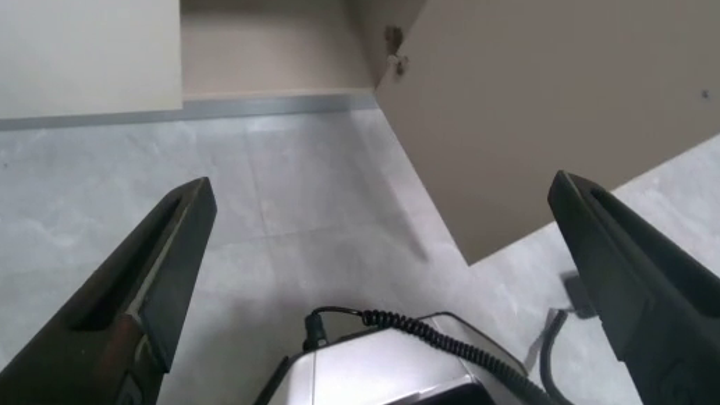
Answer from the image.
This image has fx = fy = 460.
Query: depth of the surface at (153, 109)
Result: 75.2 cm.
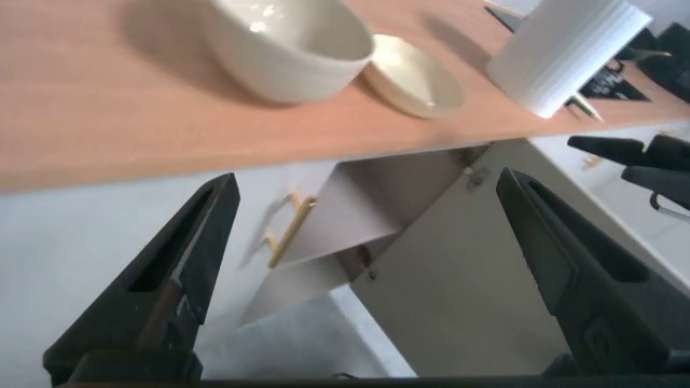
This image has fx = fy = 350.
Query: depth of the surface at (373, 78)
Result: 38.8 cm.
